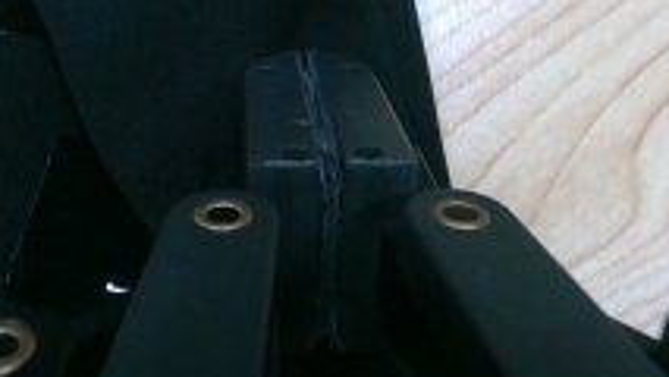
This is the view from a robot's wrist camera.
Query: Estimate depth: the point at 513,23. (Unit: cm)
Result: 12.4 cm.
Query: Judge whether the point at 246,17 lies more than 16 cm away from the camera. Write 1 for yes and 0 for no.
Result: 0
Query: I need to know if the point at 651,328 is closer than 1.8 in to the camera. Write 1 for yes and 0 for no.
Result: 0
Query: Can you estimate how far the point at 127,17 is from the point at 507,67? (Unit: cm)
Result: 6.6 cm.
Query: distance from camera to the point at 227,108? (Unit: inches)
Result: 3.8 in.
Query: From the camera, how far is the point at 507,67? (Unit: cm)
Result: 12.1 cm.
